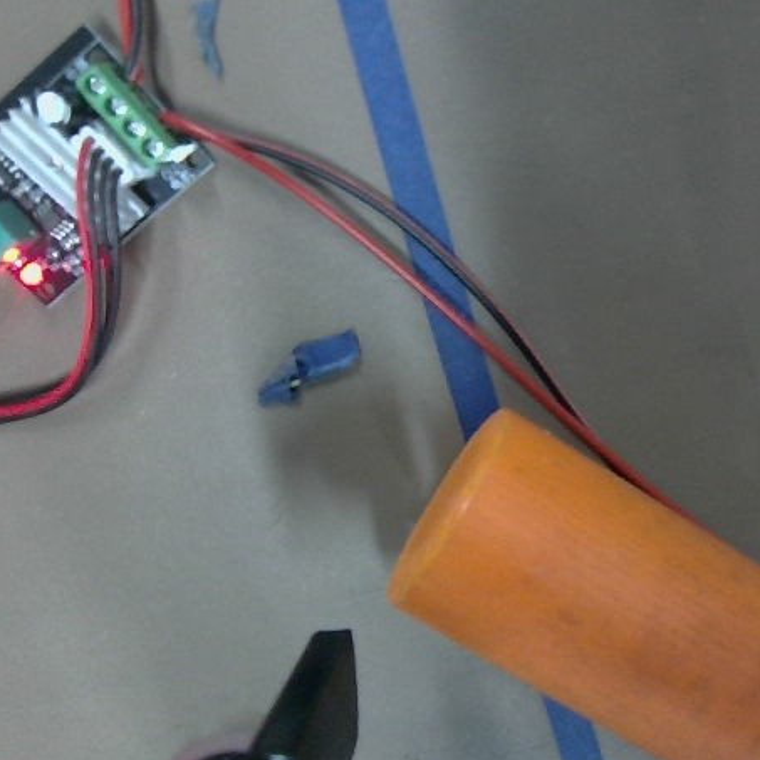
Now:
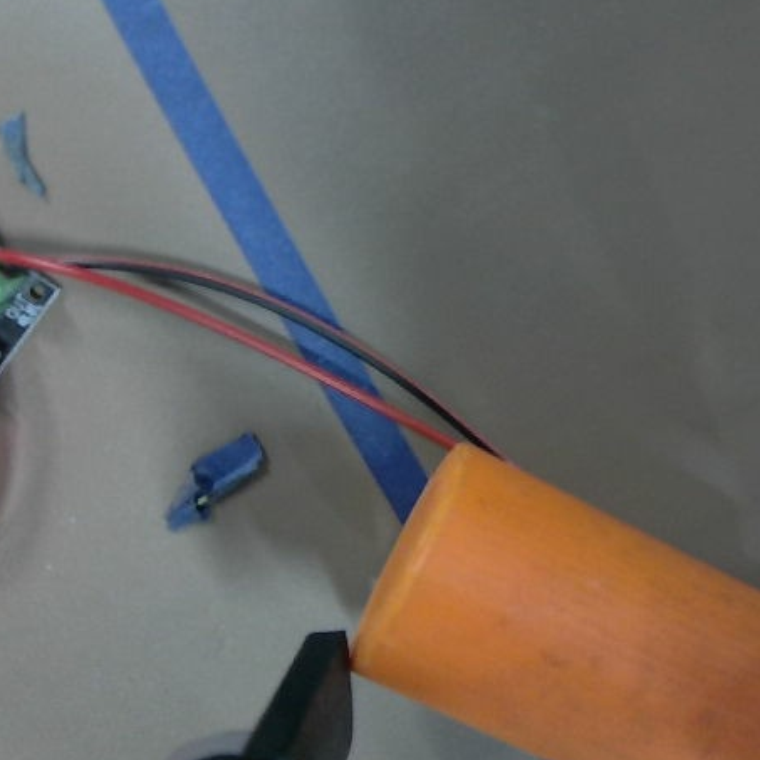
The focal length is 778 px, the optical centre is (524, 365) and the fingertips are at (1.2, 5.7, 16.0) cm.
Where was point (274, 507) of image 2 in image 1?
[356, 407]
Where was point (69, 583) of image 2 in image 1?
[157, 431]
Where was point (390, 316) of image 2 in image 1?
[501, 255]
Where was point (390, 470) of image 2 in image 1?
[468, 394]
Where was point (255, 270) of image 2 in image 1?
[392, 186]
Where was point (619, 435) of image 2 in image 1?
[682, 409]
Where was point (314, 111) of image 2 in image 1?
[479, 53]
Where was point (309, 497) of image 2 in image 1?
[390, 402]
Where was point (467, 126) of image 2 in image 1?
[612, 98]
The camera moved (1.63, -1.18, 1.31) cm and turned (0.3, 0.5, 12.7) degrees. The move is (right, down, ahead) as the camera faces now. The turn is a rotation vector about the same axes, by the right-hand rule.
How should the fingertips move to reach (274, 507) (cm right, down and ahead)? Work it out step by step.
In image 1: (356, 407)
Lens distortion: small
Corrected for the turn = (356, 407) rotated by (-0.3, -0.5, -12.7) degrees = (363, 448)
Parallax in x = 363 − 274 = 89 px
Pixels from centre = 363 − 524 = -161 px
Depth = (focal length × move right − pixels from centre × move ahead) ÷ parallax = (778 × 1.63 − (-161) × 1.31) ÷ 89 = (1268.14 − (-210.91)) ÷ 89 = 1479.05 ÷ 89 = 16.6 cm
Right of the camera = (x − centre x) × depth ÷ focal length = (274 − 524) × 16.6 ÷ 778 = -5.3 cm
Down from the camera = (y − centre y) × depth ÷ focal length = (507 − 365) × 16.6 ÷ 778 = 3.0 cm
From the fingertips = (right, down, depth) − fingertips = (-5.3, 3.0, 16.6) − (1.2, 5.7, 16.0) = (-6.5, -2.7, 0.6) cm
Between the fingers? no
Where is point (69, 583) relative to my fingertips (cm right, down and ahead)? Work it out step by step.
In image 1: (157, 431)
Lens distortion: small
Corrected for the turn = (157, 431) rotated by (-0.3, -0.5, -12.7) degrees = (173, 516)
Parallax in x = 173 − 69 = 104 px
Pixels from centre = 173 − 524 = -351 px
Depth = (focal length × move right − pixels from centre × move ahead) ÷ parallax = (778 × 1.63 − (-351) × 1.31) ÷ 104 = (1268.14 − (-459.81)) ÷ 104 = 1727.95 ÷ 104 = 16.6 cm
Right of the camera = (x − centre x) × depth ÷ focal length = (69 − 524) × 16.6 ÷ 778 = -9.7 cm
Down from the camera = (y − centre y) × depth ÷ focal length = (583 − 365) × 16.6 ÷ 778 = 4.7 cm
From the fingertips = (right, down, depth) − fingertips = (-9.7, 4.7, 16.6) − (1.2, 5.7, 16.0) = (-10.9, -1.0, 0.6) cm
Between the fingers? no
